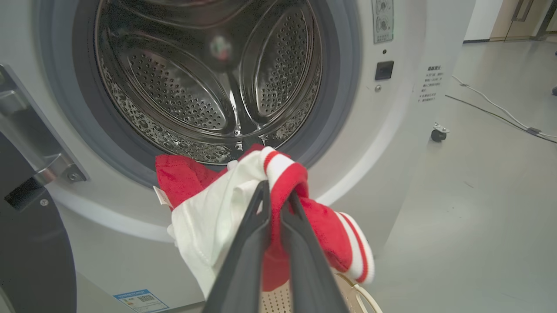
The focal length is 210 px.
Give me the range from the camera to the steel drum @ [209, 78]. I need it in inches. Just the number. 20.4
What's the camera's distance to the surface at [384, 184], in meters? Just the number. 0.354
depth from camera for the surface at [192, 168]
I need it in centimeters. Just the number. 29.7
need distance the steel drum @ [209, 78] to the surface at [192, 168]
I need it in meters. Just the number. 0.320
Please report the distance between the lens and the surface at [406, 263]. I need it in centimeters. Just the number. 52.5
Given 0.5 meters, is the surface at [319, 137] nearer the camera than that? yep
